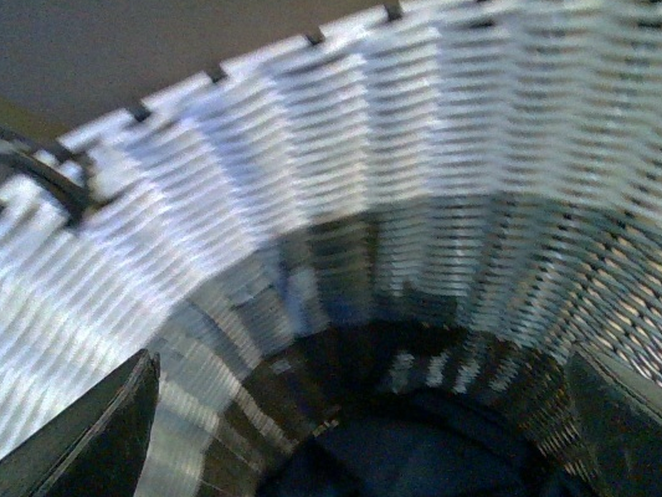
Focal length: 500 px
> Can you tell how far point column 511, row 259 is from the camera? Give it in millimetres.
328 mm.
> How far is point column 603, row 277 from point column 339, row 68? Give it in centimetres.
21 cm.
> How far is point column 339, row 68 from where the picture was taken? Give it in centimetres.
22 cm.
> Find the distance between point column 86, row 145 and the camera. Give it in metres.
0.19 m.
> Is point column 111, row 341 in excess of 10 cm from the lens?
Yes.
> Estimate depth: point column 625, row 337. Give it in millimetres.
318 mm.
